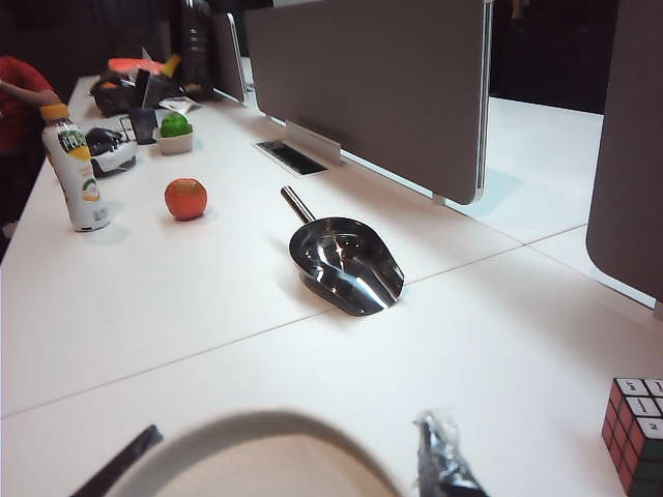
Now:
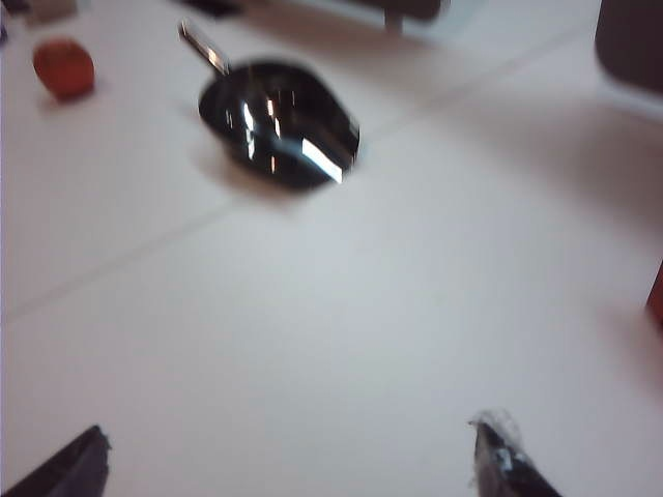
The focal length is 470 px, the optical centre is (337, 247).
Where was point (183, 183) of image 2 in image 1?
[267, 296]
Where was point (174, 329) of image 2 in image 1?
[253, 401]
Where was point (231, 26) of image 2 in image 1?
[314, 181]
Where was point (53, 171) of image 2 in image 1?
[170, 273]
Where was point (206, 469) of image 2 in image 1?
out of view
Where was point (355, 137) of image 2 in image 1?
[401, 279]
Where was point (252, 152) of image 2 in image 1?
[319, 282]
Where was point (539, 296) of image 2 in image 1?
[524, 417]
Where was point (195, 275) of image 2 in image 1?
[271, 365]
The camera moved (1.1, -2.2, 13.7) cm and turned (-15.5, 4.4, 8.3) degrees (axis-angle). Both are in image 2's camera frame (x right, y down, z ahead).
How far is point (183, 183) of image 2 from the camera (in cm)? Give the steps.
In image 1: (267, 296)
Lens distortion: small
Corrected for the turn = (267, 296) rotated by (15.5, -4.4, -8.3) degrees = (228, 181)
Parallax in x = 228 - 183 = 45 px
Pixels from centre = 228 - 337 = -109 px
Depth = (focal length · move right - pixels from centre · move ahead) / parallax = (470 · 1.1 - (-109) · 13.7) / 45 = (517 - (-1493.3)) / 45 = 2010.3 / 45 = 44.7 cm
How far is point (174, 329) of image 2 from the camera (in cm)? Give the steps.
In image 1: (253, 401)
Lens distortion: small
Corrected for the turn = (253, 401) rotated by (15.5, -4.4, -8.3) degrees = (234, 283)
Parallax in x = 234 - 174 = 60 px
Pixels from centre = 234 - 337 = -103 px
Depth = (focal length · move right - pixels from centre · move ahead) / parallax = (470 · 1.1 - (-103) · 13.7) / 60 = (517 - (-1411.1)) / 60 = 1928.1 / 60 = 32.1 cm
